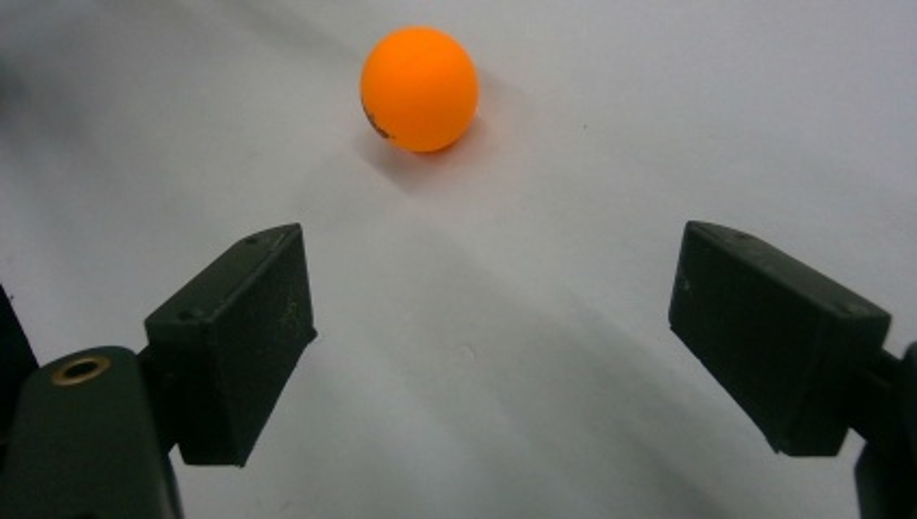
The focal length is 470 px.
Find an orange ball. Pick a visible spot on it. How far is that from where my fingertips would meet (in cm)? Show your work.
Where the fingertips would meet: at (494, 286), depth ~ 11.2 cm
Orange ball: at (418, 81), depth ~ 14.5 cm
Ahead = object depth - fingertip depth = 14.5 - 11.2 = 3.3 cm
Right of the fingertips ~ -2.1 cm
Down from the fingertips ~ -6.2 cm
Straight-line distance = sqrt(ahead**2 + right**2 + down**2) = sqrt(3.3**2 + (-2.1)**2 + (-6.2)**2) = 7.3 cm
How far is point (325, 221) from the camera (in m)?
0.17
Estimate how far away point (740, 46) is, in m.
0.17
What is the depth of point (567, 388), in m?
0.12
